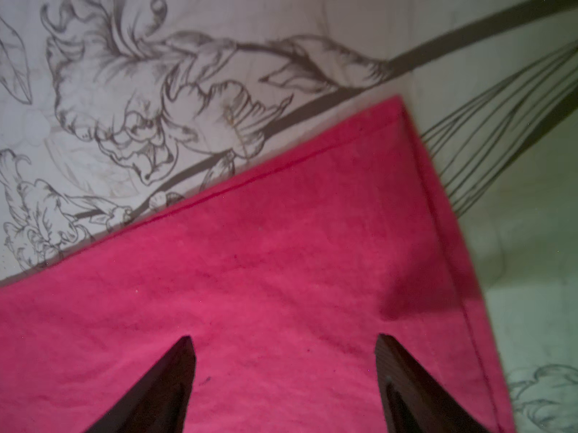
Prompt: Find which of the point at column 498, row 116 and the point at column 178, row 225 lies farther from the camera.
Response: The point at column 178, row 225.

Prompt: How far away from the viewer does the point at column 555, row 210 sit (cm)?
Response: Roughly 7.8 cm.

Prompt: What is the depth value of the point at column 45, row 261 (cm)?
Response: Roughly 15.8 cm.

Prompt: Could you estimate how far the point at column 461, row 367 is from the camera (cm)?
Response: Roughly 10.4 cm.

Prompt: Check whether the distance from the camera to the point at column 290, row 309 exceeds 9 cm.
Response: Yes.

